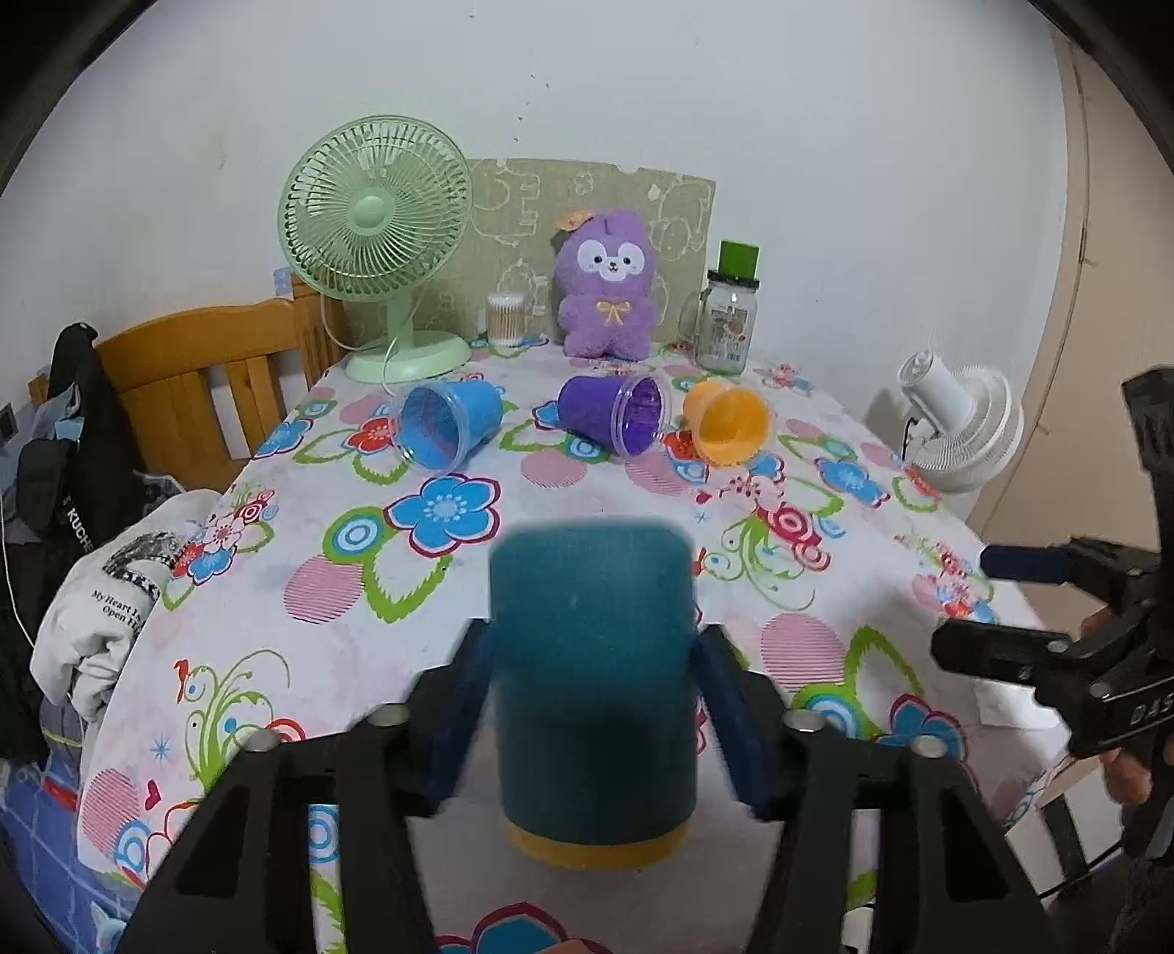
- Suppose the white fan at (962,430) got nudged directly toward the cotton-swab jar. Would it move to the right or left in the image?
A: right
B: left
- B: left
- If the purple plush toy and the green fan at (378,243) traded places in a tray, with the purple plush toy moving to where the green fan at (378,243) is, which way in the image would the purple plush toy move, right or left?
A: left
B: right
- A: left
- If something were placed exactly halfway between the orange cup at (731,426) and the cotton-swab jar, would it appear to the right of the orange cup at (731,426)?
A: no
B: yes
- A: no
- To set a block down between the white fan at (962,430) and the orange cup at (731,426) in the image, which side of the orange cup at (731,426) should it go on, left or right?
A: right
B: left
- A: right
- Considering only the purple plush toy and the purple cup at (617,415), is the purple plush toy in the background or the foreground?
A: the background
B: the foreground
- A: the background
